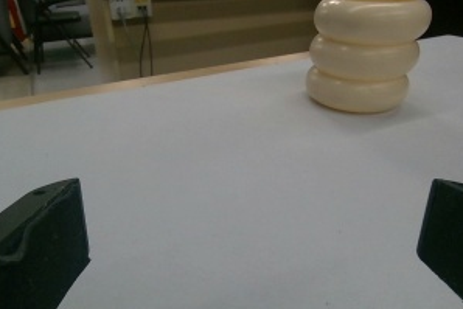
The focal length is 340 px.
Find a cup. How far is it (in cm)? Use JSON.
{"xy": [367, 52], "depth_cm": 30.0}
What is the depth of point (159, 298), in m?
0.157
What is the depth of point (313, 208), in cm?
21.1
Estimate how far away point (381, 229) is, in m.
0.195
